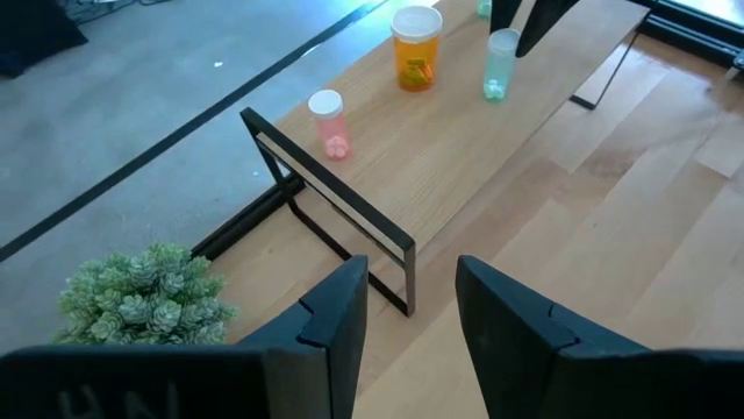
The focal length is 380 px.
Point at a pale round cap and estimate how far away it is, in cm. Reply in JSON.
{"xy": [416, 19], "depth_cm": 32.7}
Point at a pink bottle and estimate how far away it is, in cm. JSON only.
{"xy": [327, 103], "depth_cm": 29.1}
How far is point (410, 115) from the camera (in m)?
0.36
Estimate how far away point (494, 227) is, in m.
0.46
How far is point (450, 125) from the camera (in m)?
0.35
